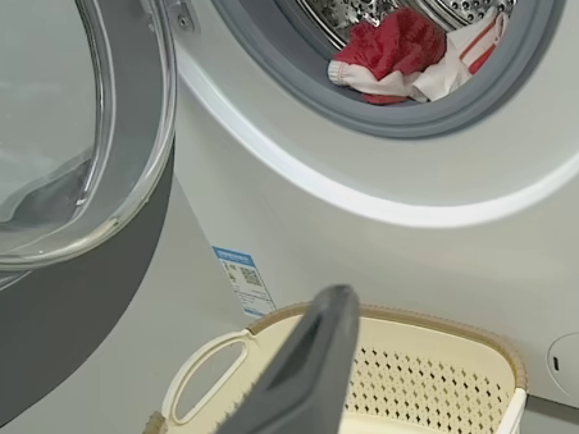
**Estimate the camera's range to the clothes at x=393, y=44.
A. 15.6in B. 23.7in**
B

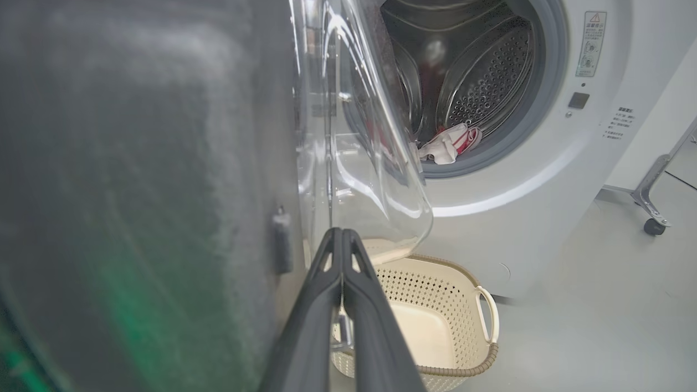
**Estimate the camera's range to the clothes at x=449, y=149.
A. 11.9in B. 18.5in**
B

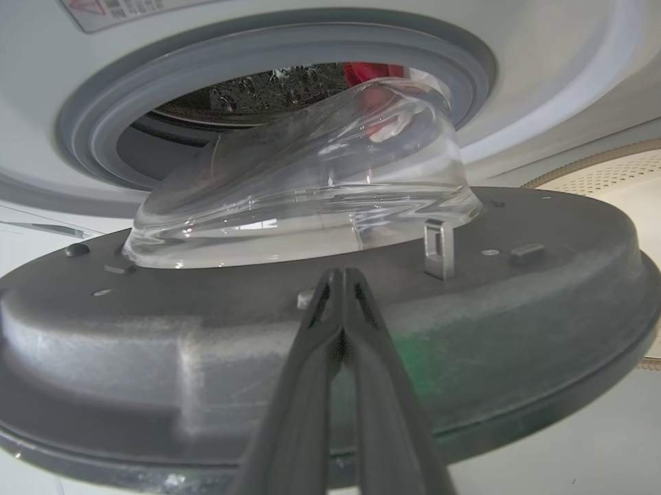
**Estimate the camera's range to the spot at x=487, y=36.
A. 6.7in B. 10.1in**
A

